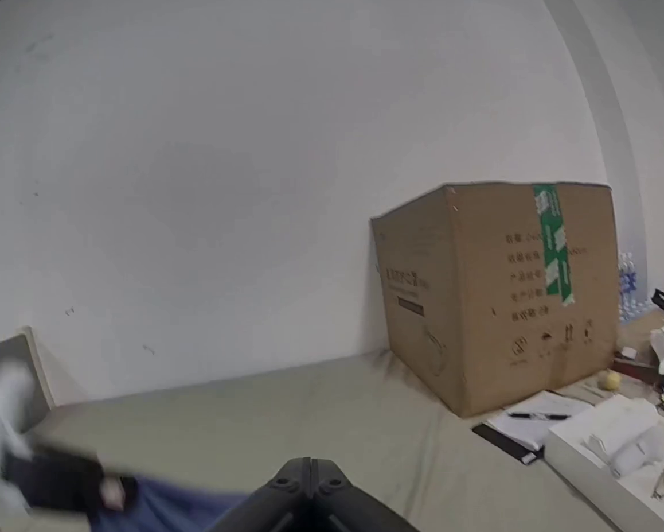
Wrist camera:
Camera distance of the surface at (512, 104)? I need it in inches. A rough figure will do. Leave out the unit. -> 51
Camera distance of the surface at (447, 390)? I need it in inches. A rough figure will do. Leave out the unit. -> 28
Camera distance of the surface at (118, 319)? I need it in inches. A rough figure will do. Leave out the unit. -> 42
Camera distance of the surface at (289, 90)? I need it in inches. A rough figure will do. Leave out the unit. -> 46
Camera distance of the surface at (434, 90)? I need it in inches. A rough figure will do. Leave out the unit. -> 49
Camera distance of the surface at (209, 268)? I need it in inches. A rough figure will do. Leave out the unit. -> 45
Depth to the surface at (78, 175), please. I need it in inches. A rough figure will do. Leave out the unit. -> 41
